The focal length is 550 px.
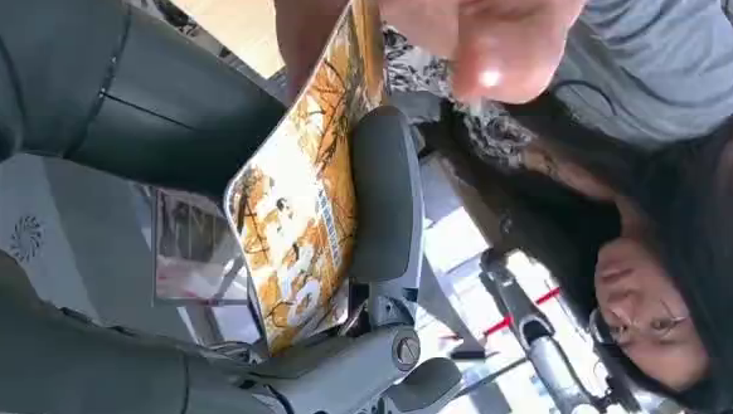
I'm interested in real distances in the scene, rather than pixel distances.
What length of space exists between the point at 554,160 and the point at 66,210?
85.5cm

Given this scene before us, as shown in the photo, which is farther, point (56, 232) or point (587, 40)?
point (56, 232)

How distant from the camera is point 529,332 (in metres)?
1.659

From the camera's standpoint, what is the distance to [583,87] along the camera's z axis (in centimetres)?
60.3

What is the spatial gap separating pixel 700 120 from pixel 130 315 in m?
0.923

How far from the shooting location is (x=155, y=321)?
102.4 centimetres

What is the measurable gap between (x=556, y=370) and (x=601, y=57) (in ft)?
4.117

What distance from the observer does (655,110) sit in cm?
56.8

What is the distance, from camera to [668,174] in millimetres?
612

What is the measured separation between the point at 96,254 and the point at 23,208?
17.3 centimetres

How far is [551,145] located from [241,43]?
385mm

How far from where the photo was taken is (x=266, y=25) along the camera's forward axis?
0.530 metres

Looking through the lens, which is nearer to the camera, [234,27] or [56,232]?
[234,27]

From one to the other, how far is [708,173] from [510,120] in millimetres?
224

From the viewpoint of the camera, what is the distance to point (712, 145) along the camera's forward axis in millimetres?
590

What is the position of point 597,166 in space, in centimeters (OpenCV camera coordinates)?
(27.6, -4.7, 66.3)

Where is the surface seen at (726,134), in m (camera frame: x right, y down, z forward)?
(0.378, -0.076, 0.587)

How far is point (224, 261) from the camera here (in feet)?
2.618

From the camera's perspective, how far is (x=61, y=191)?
1014 mm

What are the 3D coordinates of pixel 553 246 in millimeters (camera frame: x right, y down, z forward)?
(262, 56, 772)
